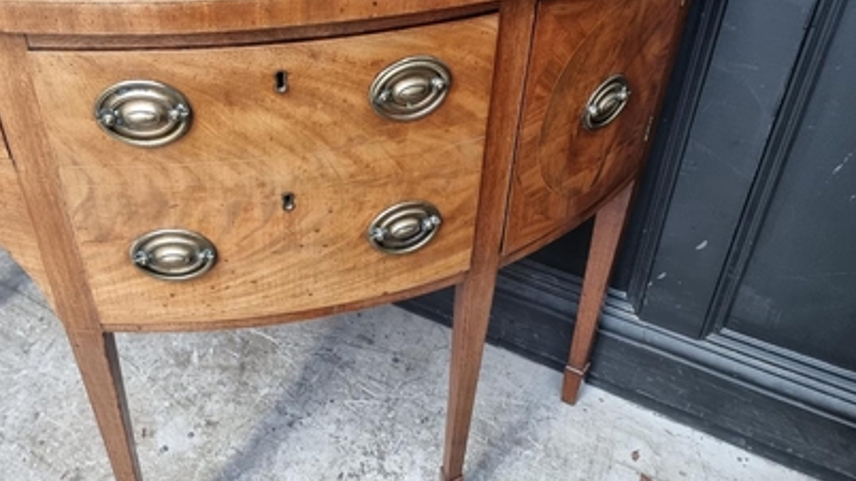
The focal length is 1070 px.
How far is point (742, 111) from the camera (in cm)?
138.0
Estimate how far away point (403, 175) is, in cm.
105.2
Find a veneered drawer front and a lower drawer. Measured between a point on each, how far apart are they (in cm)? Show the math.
Veneered drawer front: at (271, 113), depth ≈ 98.1 cm
Lower drawer: at (267, 243), depth ≈ 106.7 cm
Offset across the image ≈ 13.1 cm
Depth offset = 106.7 - 98.1 = 8.6 cm
Distance = sqrt(offset across the image^2 + depth offset^2) = sqrt(13.1^2 + 8.6^2) = 15.7 cm
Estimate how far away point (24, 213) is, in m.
1.047
